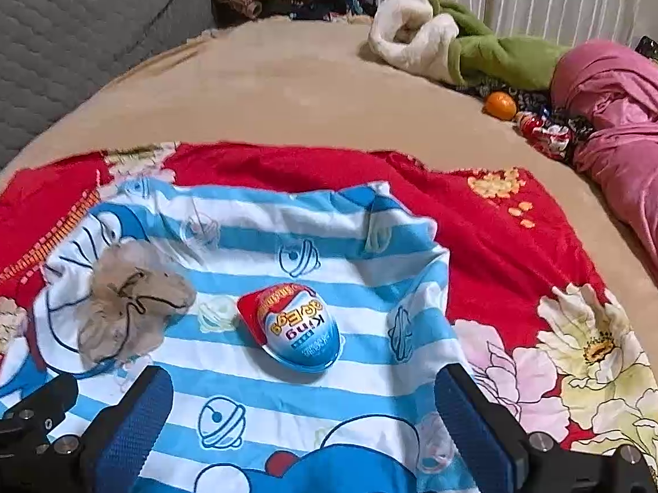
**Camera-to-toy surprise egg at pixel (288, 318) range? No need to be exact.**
I'd say 22cm.

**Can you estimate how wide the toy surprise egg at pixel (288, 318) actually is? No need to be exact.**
Around 5cm across.

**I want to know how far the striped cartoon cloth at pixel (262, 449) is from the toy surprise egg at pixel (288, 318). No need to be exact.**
roughly 9cm

